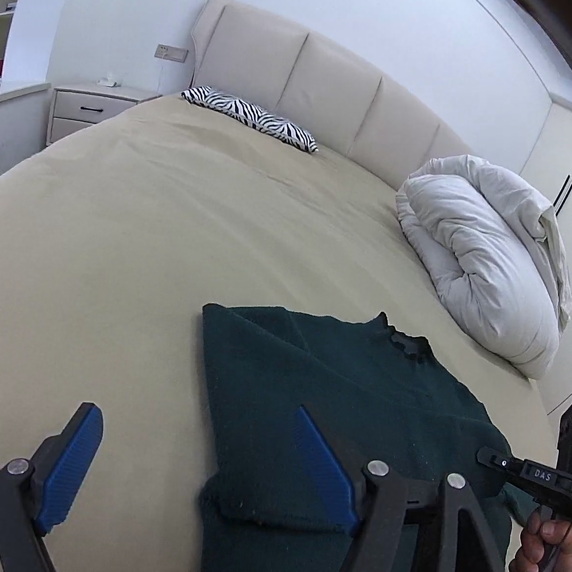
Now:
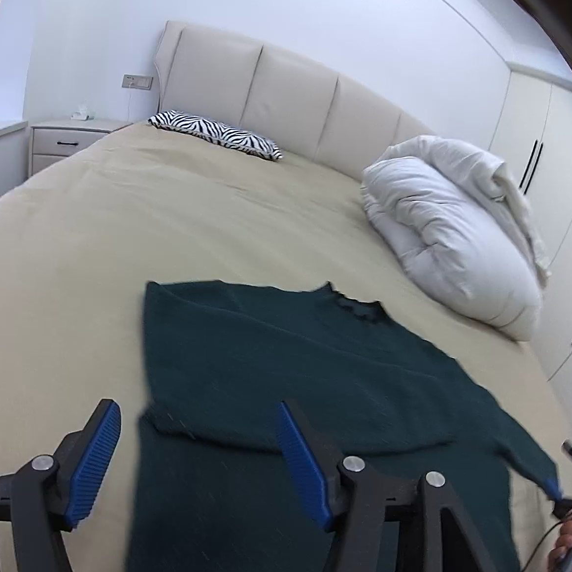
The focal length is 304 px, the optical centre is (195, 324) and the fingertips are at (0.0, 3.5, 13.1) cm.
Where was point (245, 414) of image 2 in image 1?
[312, 490]
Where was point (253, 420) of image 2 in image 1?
[320, 497]
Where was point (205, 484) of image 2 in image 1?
[269, 571]
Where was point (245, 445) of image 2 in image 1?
[311, 527]
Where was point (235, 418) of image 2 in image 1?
[303, 496]
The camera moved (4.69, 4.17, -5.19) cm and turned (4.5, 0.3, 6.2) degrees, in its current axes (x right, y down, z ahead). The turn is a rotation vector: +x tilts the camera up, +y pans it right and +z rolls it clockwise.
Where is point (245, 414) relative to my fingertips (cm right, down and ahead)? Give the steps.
In image 1: (312, 490)
Lens distortion: too large to triangulate
Estimated depth ≈ 20.2 cm
Right of the camera ≈ 3.4 cm
Down from the camera ≈ 6.2 cm
From the fingertips = (right, down, depth) − fingertips = (3.4, 6.2, 20.2) − (0.0, 3.5, 13.1) = (3.4, 2.7, 7.1) cm
If I closed now, would that point be between the fingertips? no
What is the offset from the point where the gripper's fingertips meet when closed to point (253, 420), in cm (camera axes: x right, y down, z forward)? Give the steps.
In image 1: (320, 497)
Lens distortion: too large to triangulate
Estimated depth ≈ 19.9 cm
Right of the camera ≈ 4.0 cm
Down from the camera ≈ 6.6 cm
From the fingertips = (right, down, depth) − fingertips = (4.0, 6.6, 19.9) − (0.0, 3.5, 13.1) = (4.0, 3.1, 6.8) cm
If I closed now, would that point be between the fingertips? no
